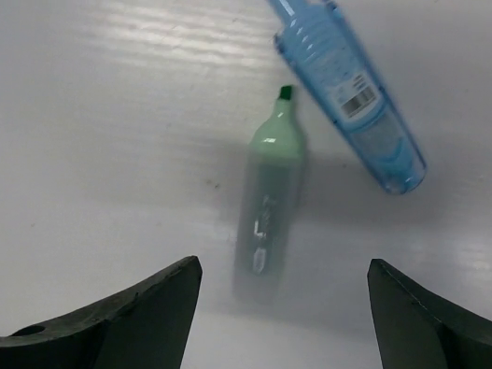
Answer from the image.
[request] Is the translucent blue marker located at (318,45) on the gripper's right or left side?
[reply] Right, as far as I can tell.
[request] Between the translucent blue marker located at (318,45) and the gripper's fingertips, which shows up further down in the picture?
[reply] The gripper's fingertips are further down in the picture.
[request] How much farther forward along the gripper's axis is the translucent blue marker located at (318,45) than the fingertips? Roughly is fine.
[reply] 2 in.
